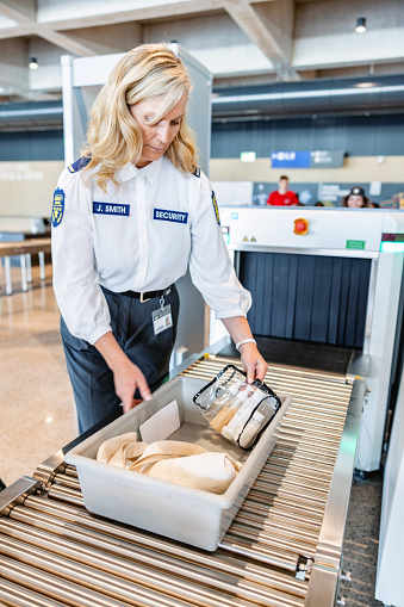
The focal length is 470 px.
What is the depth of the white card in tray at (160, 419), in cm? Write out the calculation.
Edge pixels: (141, 439), (178, 409)
True size ~ 10.7 cm
Size in the image = sqrt((178 - 141)**2 + (439 - 409)**2) = 48 px
Distance = focal length * true size / size in the image = 470 * 10.7 / 48 = 104.8 cm
